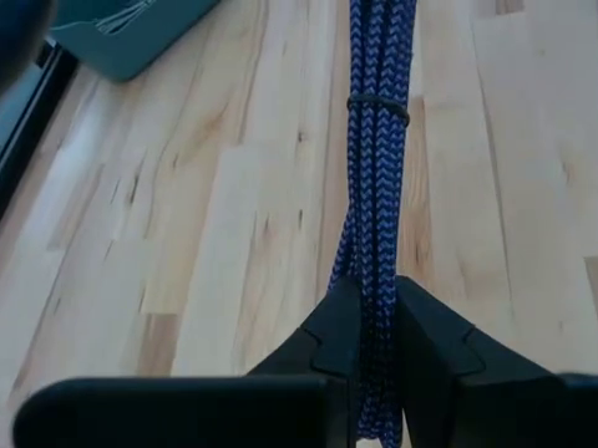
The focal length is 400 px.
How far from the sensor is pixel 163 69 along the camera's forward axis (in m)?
0.45

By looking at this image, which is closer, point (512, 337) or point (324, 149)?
point (512, 337)

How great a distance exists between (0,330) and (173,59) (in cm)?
30.7

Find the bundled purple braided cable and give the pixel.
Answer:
(373, 187)

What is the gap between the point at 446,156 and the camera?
28.7 cm

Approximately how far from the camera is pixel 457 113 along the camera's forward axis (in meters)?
0.30

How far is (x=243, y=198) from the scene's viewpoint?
0.33 metres

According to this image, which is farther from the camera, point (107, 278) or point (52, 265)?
point (52, 265)

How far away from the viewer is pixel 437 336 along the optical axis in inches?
2.69

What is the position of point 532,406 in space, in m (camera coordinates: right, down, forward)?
(0.023, 0.018, 0.037)

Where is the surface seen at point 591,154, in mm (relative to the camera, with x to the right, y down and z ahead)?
(196, -47, 251)

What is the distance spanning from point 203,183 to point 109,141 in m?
0.14

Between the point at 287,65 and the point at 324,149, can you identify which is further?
the point at 287,65

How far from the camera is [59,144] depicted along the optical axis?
17.71 inches

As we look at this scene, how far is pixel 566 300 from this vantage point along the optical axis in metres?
0.22

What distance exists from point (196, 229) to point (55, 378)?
0.482ft

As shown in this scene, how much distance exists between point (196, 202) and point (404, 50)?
27.4cm

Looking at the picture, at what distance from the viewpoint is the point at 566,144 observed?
26.0 centimetres
